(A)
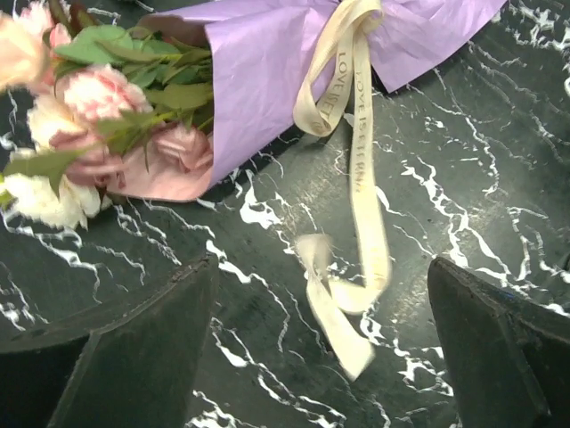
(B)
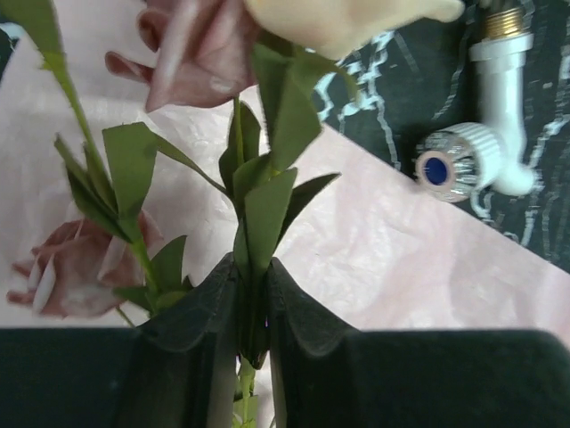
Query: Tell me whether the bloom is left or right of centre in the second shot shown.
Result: left
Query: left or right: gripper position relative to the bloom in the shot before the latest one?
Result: right
